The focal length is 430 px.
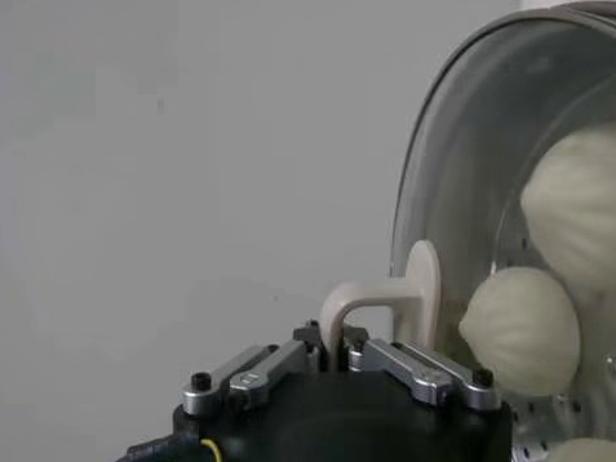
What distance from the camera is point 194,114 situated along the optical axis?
47.2cm

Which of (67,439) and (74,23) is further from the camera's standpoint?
(67,439)

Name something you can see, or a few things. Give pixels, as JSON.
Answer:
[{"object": "glass", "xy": [470, 172]}]

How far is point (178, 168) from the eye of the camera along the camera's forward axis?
1.575ft

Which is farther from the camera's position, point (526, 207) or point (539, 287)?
point (539, 287)

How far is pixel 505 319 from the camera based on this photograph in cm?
24.2

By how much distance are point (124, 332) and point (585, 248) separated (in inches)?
18.97

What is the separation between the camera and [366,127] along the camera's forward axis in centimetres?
48.5

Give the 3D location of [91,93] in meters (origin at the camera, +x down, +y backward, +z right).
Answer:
(-0.153, -0.468, -0.241)

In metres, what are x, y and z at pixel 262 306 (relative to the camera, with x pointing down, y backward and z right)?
(0.090, -0.508, -0.054)

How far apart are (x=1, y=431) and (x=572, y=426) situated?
60.8 centimetres

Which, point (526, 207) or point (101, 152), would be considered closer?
point (526, 207)

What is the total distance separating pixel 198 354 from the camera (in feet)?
1.68

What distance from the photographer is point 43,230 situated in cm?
48.6

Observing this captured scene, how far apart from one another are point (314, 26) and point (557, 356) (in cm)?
39.9

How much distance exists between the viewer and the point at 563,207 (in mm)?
180

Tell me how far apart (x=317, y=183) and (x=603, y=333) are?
328mm

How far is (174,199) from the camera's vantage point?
0.48 metres
